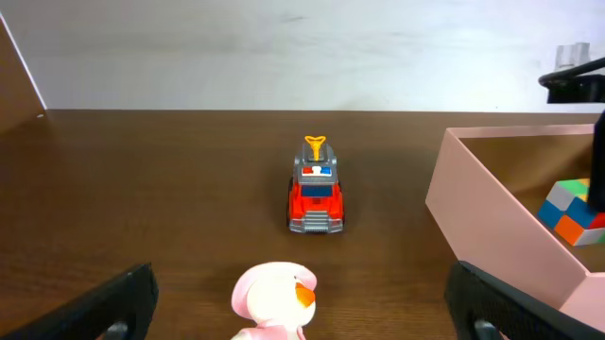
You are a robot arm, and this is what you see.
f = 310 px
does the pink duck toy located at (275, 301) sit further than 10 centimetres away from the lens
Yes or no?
Yes.

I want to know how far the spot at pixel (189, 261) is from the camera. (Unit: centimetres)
31.3

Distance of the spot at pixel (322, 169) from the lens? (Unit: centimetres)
31.9

